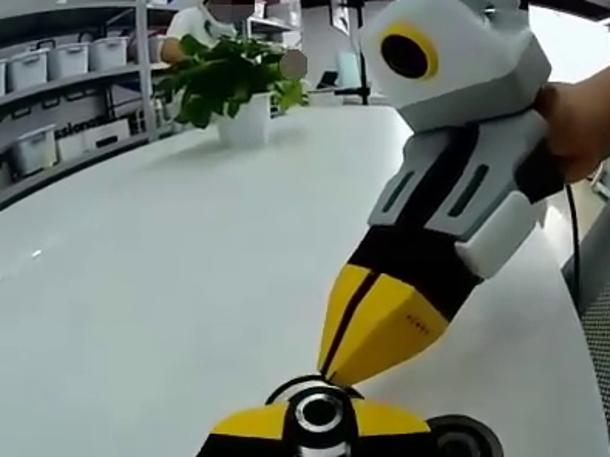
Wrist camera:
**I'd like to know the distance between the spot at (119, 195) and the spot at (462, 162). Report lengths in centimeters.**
My estimate is 55.8 centimeters.

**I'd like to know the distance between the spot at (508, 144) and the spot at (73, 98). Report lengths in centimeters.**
My estimate is 295.2 centimeters.

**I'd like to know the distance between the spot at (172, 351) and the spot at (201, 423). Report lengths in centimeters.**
My estimate is 5.9 centimeters.

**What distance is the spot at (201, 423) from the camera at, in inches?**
It's roughly 5.2 inches from the lens.

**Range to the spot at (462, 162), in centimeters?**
13.5 centimeters or so.

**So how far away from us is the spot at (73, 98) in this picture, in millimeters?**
2019 millimeters, roughly.

